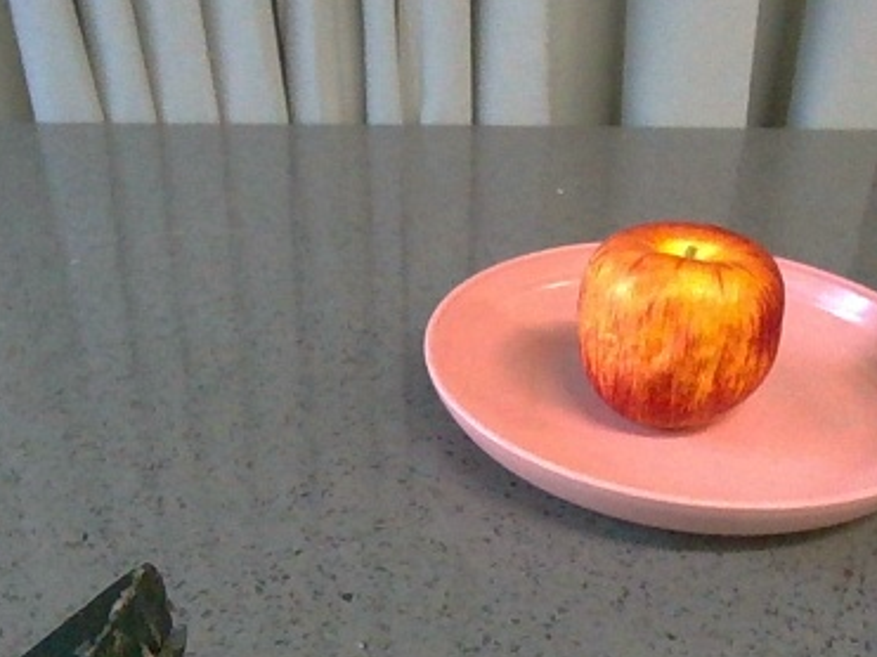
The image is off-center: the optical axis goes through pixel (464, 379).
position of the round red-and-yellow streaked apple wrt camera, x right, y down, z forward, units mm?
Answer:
(68, -25, 293)
